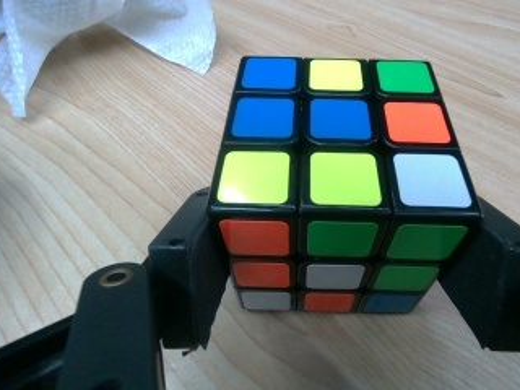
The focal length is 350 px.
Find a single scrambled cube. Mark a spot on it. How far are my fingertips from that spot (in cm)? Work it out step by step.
Where the fingertips would meet: pixel (322, 222), depth ≈ 11.2 cm
Single scrambled cube: pixel (342, 186), depth ≈ 7.1 cm
Ahead = object depth - fingertip depth = 7.1 - 11.2 = -4.1 cm
Right of the fingertips ≈ 0.1 cm
Down from the fingertips ≈ -1.0 cm
Distance = √(ahead² + right² + down²) = √((-4.1)² + 0.1² + (-1.0)²) = 4.2 cm
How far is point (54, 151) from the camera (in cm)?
16.5
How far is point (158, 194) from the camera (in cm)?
14.7
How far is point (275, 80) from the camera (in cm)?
9.1
